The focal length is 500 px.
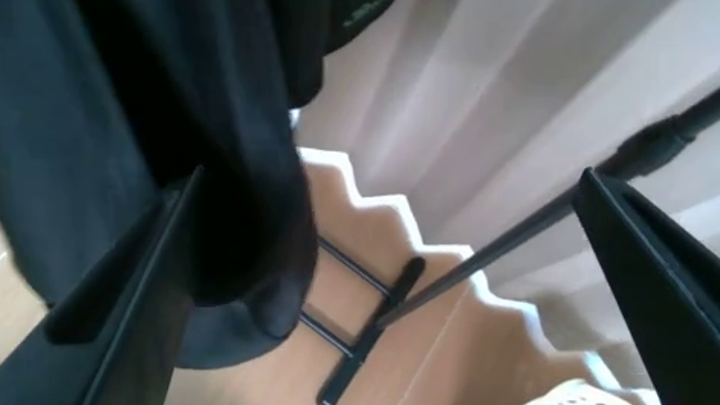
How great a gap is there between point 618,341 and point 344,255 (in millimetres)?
628

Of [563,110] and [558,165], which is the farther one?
[558,165]

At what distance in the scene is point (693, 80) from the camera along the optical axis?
610mm

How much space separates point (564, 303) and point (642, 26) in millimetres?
709

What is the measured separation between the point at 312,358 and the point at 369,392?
144 mm

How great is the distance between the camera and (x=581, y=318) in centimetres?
108.0

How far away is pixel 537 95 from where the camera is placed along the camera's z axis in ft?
2.411

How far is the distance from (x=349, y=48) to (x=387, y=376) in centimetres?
70.1

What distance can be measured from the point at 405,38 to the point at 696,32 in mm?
412

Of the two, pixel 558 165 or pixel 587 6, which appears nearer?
pixel 587 6

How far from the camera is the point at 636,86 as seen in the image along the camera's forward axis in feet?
2.009

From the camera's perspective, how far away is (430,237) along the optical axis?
1.155 metres

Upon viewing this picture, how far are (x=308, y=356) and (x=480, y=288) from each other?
1.503 ft

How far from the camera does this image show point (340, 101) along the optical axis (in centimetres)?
102.7

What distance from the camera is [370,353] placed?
1.104m

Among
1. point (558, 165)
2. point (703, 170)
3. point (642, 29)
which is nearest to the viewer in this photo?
point (642, 29)

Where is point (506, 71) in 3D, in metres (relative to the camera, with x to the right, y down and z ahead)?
(0.230, -0.205, 0.777)

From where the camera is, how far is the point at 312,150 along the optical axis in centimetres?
122.6

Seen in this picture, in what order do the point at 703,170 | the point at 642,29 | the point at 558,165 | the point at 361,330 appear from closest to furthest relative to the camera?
1. the point at 642,29
2. the point at 703,170
3. the point at 558,165
4. the point at 361,330

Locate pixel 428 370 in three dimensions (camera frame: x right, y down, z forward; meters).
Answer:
(0.158, 0.385, 1.124)

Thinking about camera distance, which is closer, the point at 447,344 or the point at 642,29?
the point at 642,29

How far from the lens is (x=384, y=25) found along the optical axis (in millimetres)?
816

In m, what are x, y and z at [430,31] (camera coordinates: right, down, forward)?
(0.105, -0.254, 0.741)
